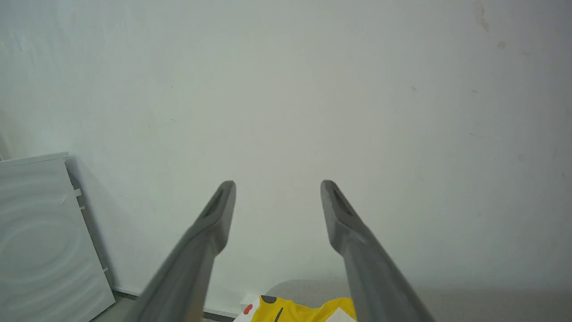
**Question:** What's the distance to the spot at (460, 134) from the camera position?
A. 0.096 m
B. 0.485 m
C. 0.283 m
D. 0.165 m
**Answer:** B.

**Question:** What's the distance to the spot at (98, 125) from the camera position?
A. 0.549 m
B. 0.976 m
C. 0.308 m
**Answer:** B.

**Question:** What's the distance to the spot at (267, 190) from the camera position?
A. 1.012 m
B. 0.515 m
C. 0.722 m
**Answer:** C.

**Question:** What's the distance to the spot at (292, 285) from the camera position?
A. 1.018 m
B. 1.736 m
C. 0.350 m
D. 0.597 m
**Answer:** D.

